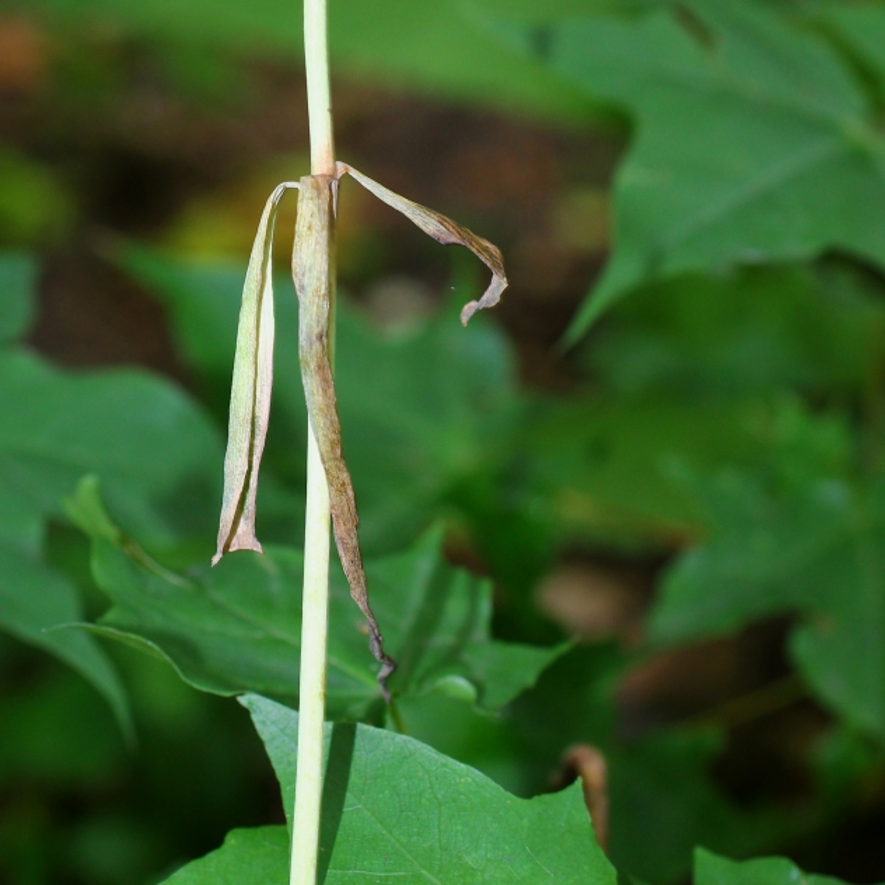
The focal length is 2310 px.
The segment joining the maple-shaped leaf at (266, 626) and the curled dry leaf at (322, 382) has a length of nine centimetres.
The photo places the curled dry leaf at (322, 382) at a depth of twenty-eight centimetres.
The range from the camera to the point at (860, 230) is fifty centimetres.
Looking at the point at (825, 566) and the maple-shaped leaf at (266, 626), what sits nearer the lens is the maple-shaped leaf at (266, 626).
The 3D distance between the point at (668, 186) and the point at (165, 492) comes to thirteen centimetres.
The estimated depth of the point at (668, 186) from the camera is fifty centimetres.
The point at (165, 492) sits forty-seven centimetres from the camera.
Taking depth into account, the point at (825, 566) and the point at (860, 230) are eight centimetres apart.
